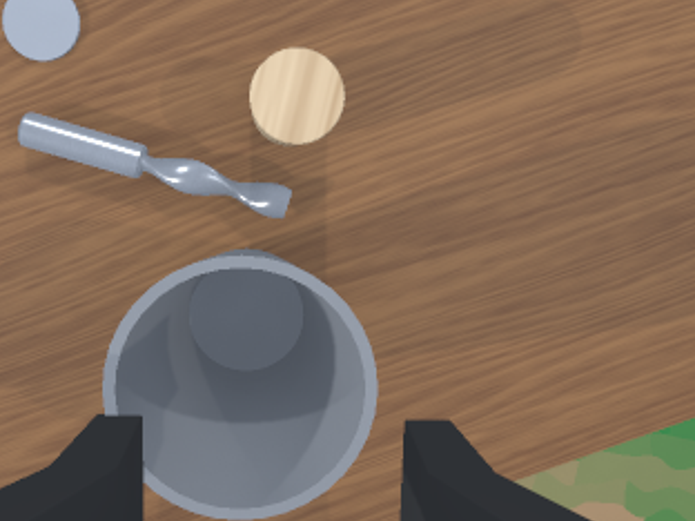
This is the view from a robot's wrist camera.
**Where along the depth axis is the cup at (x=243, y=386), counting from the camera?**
Approx. 23.4 centimeters.

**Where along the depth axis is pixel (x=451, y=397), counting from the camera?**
Approx. 26.2 centimeters.

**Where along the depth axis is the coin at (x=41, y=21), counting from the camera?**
Approx. 22.0 centimeters.

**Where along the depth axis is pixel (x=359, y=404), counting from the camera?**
Approx. 17.4 centimeters.

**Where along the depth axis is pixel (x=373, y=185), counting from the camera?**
Approx. 24.5 centimeters.

